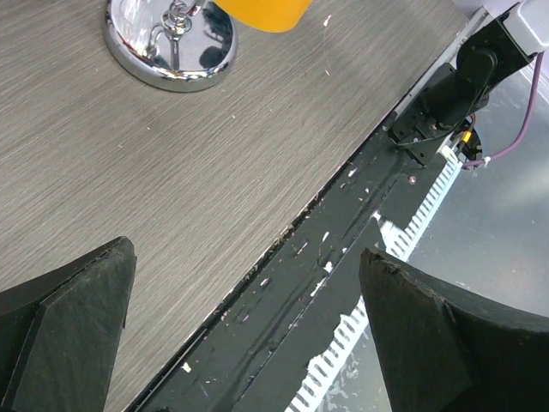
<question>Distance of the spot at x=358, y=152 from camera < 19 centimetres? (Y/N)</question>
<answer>N</answer>
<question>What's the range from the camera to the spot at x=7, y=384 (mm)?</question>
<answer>about 68 millimetres</answer>
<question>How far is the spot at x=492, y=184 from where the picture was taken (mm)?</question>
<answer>about 562 millimetres</answer>
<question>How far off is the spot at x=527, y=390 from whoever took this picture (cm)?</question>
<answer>about 6.3 centimetres</answer>
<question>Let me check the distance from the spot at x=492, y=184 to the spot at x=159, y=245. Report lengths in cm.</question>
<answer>about 48.8 centimetres</answer>
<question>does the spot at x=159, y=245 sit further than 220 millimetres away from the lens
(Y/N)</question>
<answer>Y</answer>
